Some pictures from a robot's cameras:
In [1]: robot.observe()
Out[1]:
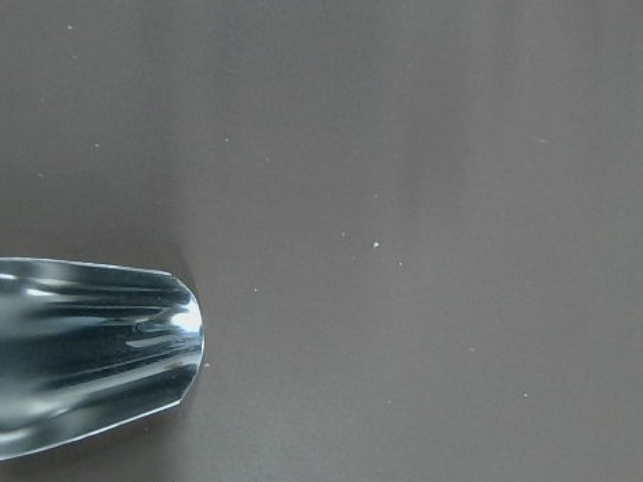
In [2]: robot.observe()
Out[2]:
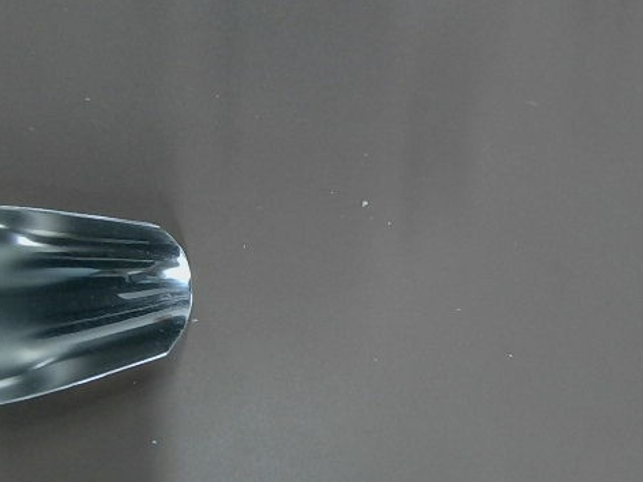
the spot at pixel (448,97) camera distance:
357 millimetres
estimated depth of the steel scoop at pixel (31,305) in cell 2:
316 millimetres
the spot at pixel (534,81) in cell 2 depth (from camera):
361 millimetres
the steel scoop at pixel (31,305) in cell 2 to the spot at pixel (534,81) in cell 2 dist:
298 millimetres
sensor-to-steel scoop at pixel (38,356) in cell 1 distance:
313 millimetres
